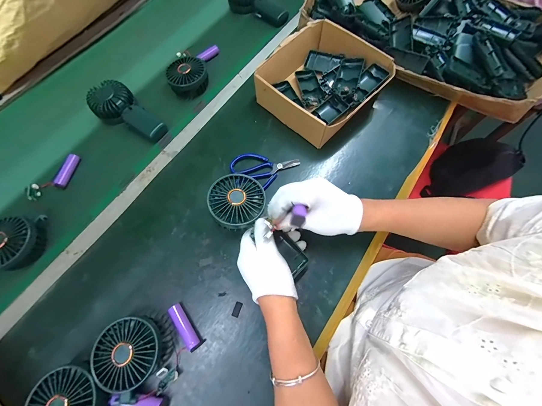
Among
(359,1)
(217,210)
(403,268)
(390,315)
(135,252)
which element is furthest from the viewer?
(359,1)

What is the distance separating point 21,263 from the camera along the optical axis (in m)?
0.397

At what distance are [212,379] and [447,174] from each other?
763 millimetres

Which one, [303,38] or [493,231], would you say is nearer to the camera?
[493,231]

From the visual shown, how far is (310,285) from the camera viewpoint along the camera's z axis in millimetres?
381

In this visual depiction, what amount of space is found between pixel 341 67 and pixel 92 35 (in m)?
0.669

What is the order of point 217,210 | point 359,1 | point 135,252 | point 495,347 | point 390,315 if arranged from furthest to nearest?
point 359,1
point 135,252
point 217,210
point 390,315
point 495,347

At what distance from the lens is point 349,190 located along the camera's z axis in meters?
0.435

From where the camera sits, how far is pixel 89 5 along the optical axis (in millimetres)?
593

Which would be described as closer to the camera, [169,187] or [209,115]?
[169,187]

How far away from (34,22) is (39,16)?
0.018 metres

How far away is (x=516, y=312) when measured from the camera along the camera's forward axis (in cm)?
19.5

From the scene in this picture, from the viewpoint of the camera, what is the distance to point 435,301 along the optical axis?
0.830 ft

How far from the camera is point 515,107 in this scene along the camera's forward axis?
44.1 centimetres

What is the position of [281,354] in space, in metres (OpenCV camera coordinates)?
(0.013, 0.185, 0.291)

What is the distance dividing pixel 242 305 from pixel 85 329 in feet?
0.789

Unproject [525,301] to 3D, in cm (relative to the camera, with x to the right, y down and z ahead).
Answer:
(21.5, 8.3, 20.1)

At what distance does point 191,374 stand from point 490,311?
0.371 m

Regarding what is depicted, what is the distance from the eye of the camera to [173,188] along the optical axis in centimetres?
43.6

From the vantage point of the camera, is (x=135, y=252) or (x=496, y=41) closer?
(x=135, y=252)

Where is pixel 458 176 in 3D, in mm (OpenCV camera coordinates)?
(539, -77, 682)

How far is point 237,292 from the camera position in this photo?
0.377 meters

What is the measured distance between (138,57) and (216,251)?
0.736 m
